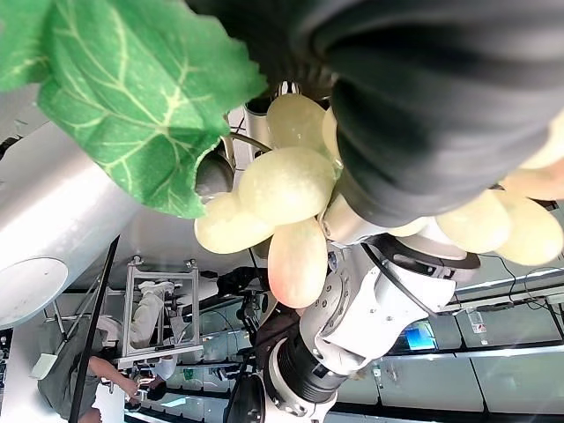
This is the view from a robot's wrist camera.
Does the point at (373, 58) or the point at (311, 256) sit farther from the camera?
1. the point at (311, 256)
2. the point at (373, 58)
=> 1. the point at (311, 256)
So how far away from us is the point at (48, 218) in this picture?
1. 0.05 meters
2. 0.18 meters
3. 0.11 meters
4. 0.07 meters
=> 2. 0.18 meters
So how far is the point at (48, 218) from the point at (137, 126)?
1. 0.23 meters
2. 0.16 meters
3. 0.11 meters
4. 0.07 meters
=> 2. 0.16 meters
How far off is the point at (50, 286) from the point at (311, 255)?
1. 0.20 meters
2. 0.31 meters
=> 1. 0.20 meters
